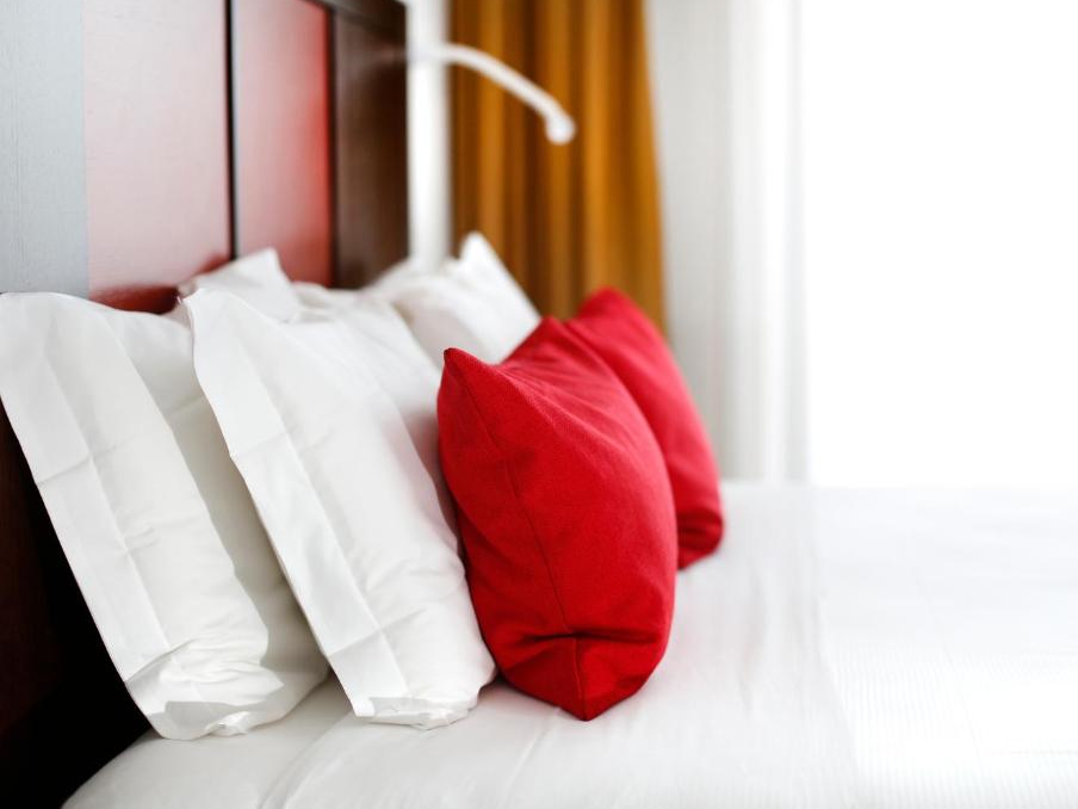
Depth reading at the white pillow @ (x=347, y=498)? Report lengths in meters. Tell me briefly. -> 1.81 metres or so.
Find the distance between the curved lamp arm @ (x=506, y=81) and the camera. Report lengths in meters. Tell me briefly. -> Close to 3.32 metres.
